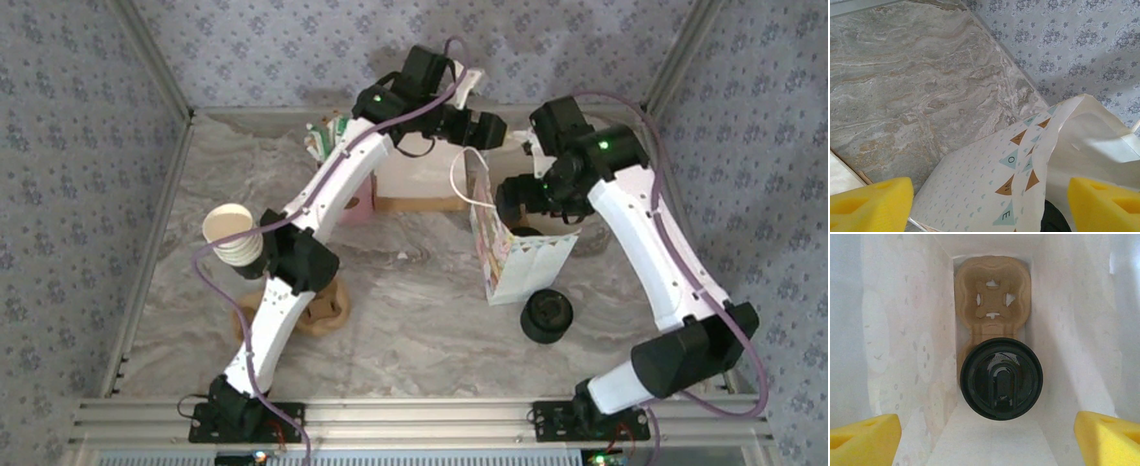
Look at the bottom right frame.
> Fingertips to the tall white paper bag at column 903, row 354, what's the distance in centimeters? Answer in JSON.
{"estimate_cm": 8.3}
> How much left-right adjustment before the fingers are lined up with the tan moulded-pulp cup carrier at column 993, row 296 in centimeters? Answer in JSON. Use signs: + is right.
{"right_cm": 1.2}
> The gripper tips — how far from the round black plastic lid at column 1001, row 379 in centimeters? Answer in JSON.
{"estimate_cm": 9.7}
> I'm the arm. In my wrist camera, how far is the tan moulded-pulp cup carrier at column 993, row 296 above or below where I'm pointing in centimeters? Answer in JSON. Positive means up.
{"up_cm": 1.9}
